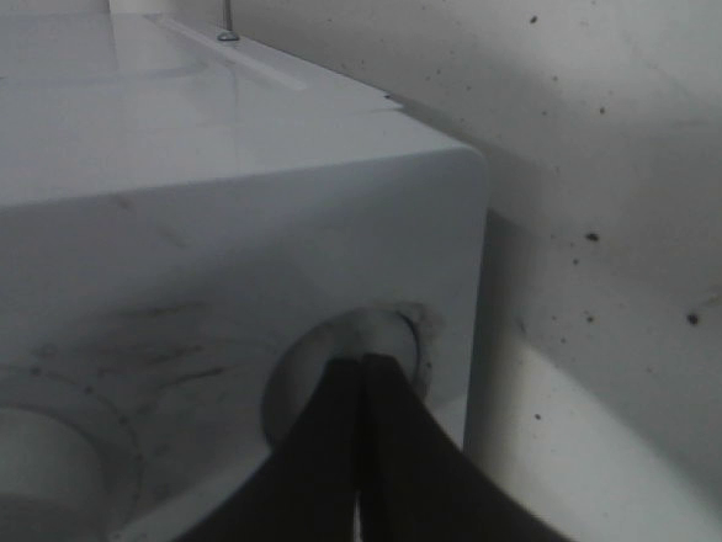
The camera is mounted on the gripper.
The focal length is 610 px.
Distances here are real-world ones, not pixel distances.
Input: Pixel (503, 137) is how far from pixel (418, 377)?
Output: 56mm
Input: Need depth of pixel (418, 377) from the camera.
Output: 126mm
Input: Checking: how far is pixel (511, 531) from my camera right now?
Output: 66mm
